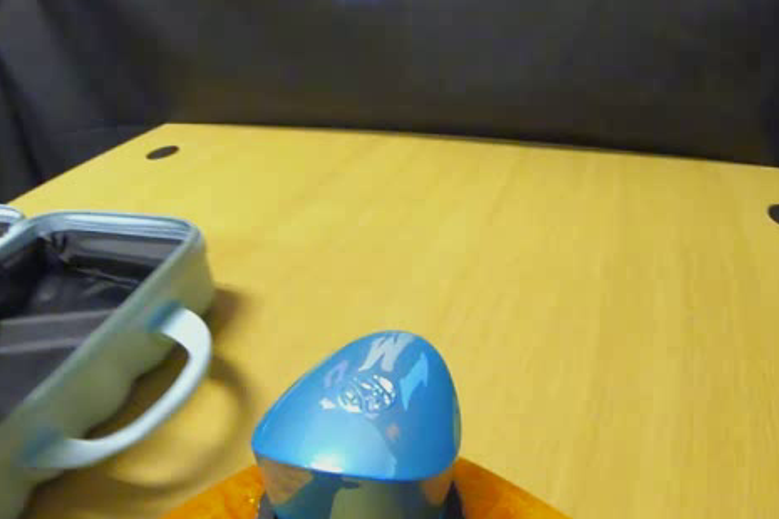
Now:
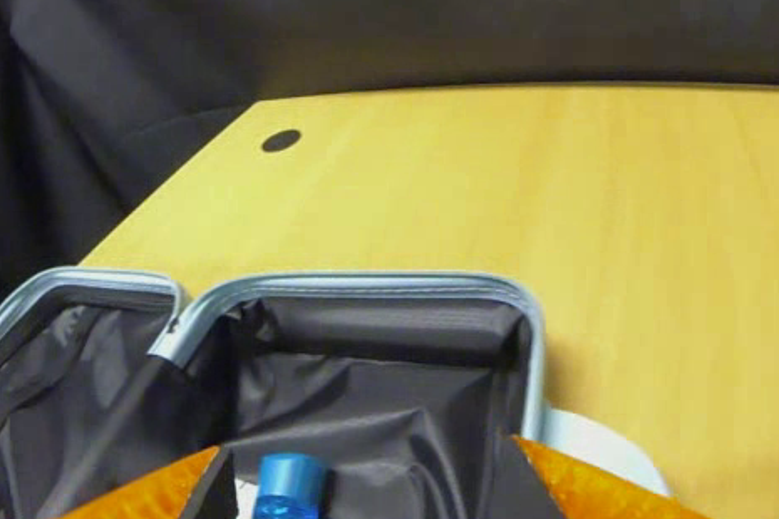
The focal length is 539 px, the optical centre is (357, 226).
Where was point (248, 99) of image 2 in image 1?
[158, 121]
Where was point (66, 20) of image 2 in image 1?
[33, 31]
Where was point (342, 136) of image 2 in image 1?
[207, 154]
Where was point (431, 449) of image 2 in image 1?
hidden
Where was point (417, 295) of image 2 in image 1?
[140, 233]
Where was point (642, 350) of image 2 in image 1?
[302, 308]
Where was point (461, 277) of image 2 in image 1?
[164, 222]
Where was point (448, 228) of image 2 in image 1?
[226, 218]
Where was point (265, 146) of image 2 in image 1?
[149, 155]
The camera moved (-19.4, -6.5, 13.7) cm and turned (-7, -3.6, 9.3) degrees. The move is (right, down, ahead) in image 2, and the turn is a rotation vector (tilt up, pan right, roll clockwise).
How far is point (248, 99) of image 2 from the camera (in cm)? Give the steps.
Same point in image 1: (158, 121)
Lens distortion: too large to triangulate
Estimated depth ≈ 76.0 cm
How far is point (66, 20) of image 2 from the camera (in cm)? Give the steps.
Same point in image 1: (33, 31)
Lens distortion: too large to triangulate
Estimated depth ≈ 73.7 cm
